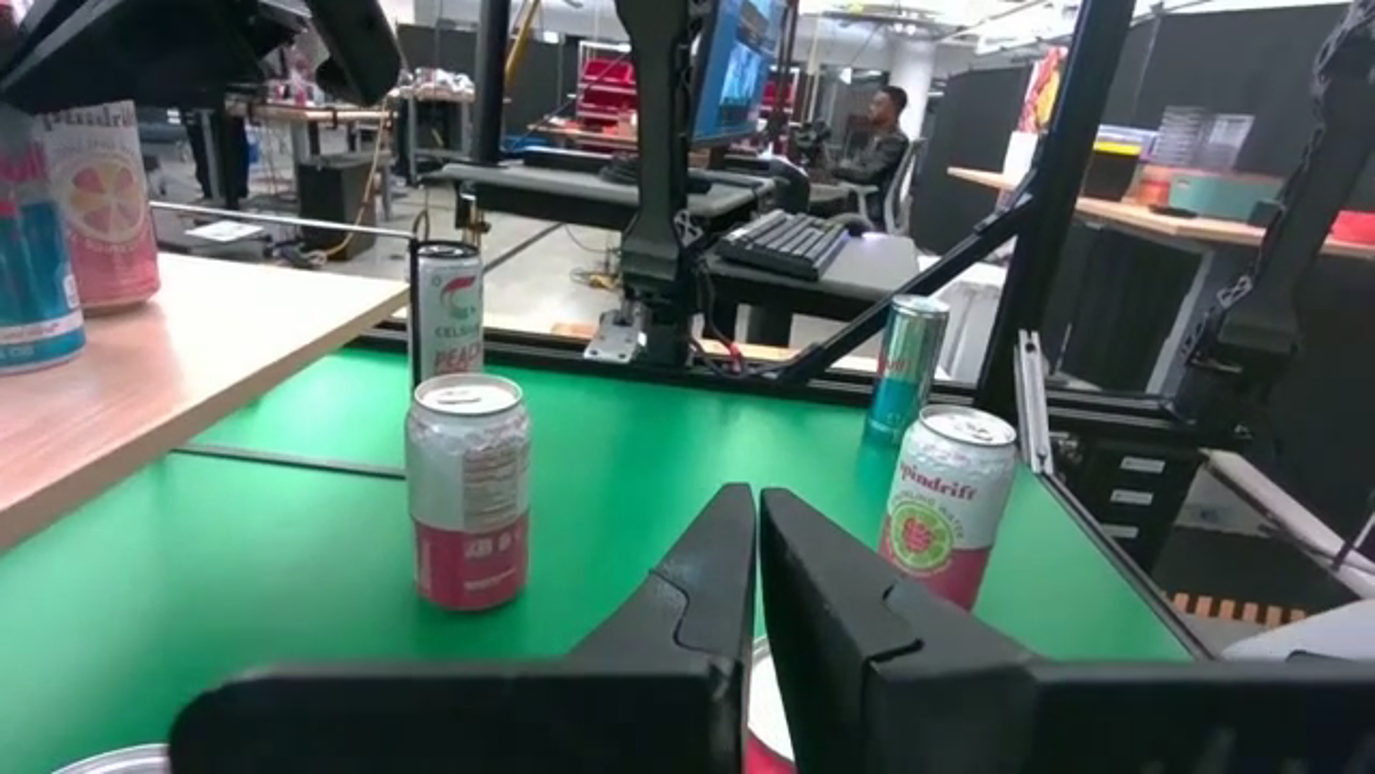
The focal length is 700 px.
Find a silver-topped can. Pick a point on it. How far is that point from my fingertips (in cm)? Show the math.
Where the fingertips would meet: pixel (758, 515), depth ≈ 11.0 cm
Silver-topped can: pixel (914, 334), depth ≈ 62.6 cm
Ahead = object depth - fingertip depth = 62.6 - 11.0 = 51.6 cm
Right of the fingertips ≈ 18.8 cm
Down from the fingertips ≈ -7.2 cm
Straight-line distance = √(ahead² + right² + down²) = √(51.6² + 18.8² + (-7.2)²) = 55.4 cm
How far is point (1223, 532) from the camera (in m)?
2.36
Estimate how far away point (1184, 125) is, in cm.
242.8
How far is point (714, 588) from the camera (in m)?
0.07
